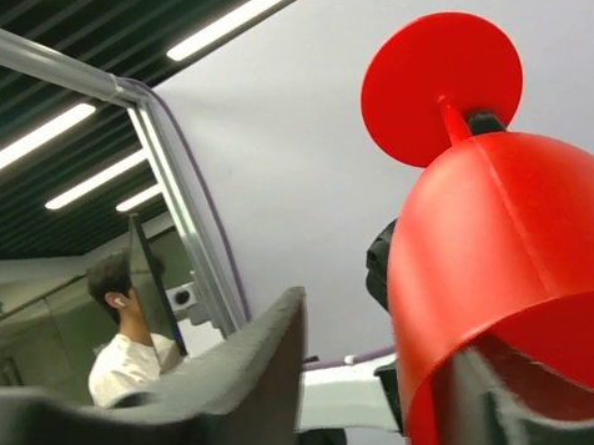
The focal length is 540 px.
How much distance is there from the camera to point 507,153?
5.65 inches

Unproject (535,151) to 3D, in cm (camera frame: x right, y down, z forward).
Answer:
(6.6, -2.0, 14.2)

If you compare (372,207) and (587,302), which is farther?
(372,207)

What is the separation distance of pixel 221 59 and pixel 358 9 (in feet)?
0.788

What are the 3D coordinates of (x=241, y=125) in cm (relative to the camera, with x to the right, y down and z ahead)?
(-8.6, -15.7, 89.8)

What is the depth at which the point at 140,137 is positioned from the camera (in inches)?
36.86

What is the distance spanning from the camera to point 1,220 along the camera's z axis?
163.15 inches

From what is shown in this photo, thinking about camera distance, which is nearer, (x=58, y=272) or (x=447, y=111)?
(x=447, y=111)

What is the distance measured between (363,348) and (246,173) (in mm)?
336

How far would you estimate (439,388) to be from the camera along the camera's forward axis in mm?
110

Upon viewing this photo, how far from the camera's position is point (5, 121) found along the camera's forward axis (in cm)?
315.0

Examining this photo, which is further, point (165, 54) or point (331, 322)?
point (165, 54)

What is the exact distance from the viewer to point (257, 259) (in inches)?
34.84

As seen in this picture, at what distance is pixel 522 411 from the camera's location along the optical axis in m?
0.061

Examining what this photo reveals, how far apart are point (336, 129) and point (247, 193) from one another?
17.9 centimetres

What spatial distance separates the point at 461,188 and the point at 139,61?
3.020m

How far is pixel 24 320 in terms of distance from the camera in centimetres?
475.4

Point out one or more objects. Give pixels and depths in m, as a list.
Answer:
- bowl [543,246]: 0.110 m
